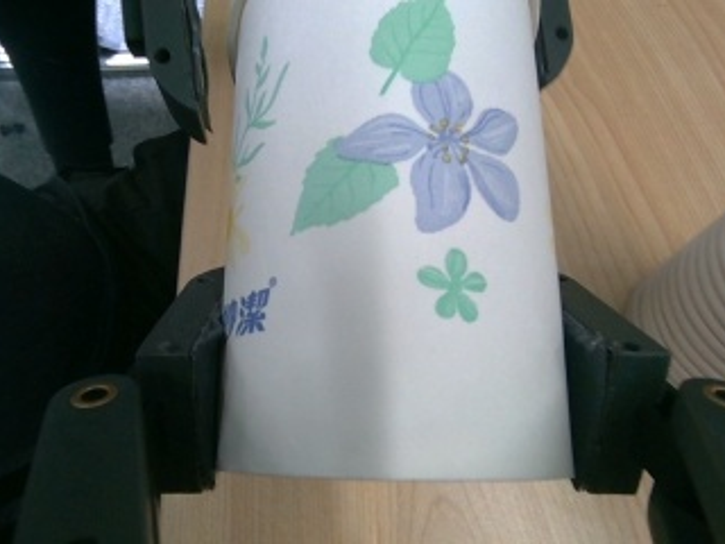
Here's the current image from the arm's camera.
[request] If I'm looking through this camera, how far away is the surface at 567,388? Give it in inches. Round it.
[reply] 3 inches
[request] Which one is closer up, the surface at 82,257 or the surface at 171,470?
[reply] The surface at 171,470
[request] As seen in the photo, which lies farther from the camera: the surface at 522,372 or the surface at 1,370?
[reply] The surface at 1,370
[request] What distance separates the surface at 193,375 from the camera? Give it in inches. Round it.
[reply] 3 inches
